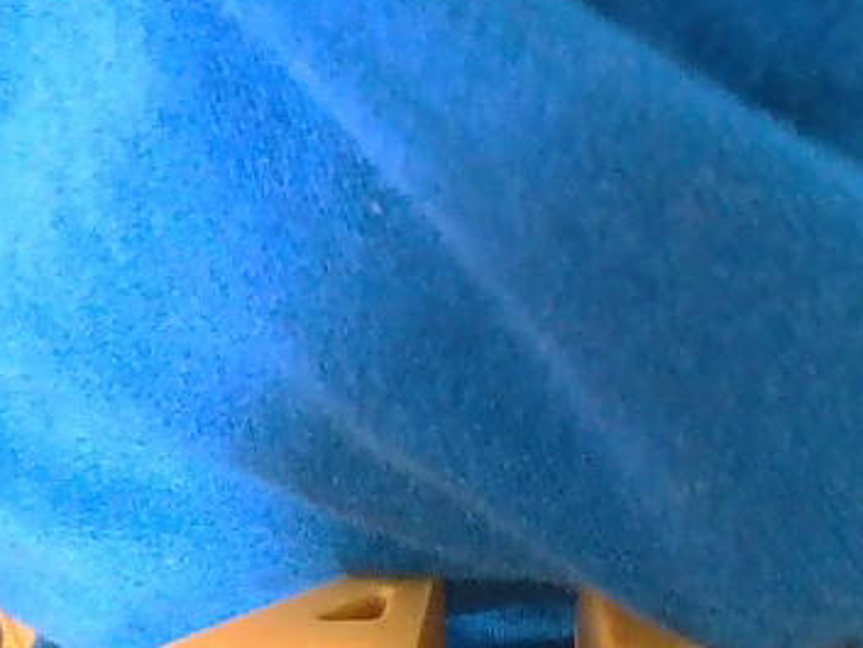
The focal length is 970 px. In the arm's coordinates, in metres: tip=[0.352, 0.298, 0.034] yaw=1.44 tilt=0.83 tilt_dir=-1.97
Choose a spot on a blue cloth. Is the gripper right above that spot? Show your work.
Blue cloth: at (468, 123)
Where the gripper would land: (512, 605)
Gap right in the picture: about 0.017 m (measured parallel to the ground, though from here the point appears left of the landing spot)
Gap up in the picture: about 0.051 m
Picture right, in the arm's axes = (cos(yaw), sin(yaw)) = (cos(1.44), sin(1.44)) = (0.130, 0.991)
Picture up, in the arm's axes = (-sin(yaw), cos(yaw)) = (-0.991, 0.130)
Move = gap right * picture right + gap up * picture up = 0.017 * (0.130, 0.991) + 0.051 * (-0.991, 0.130) = (-0.048, 0.023) m
New position = tip + move = (0.352, 0.298) + (-0.048, 0.023) = (0.304, 0.321) m
Distance to move = sqrt((-0.048)^2 + 0.023^2) = 0.053 m
Lined up (within 0.02 m)? 0.053 >= 0.02, so no
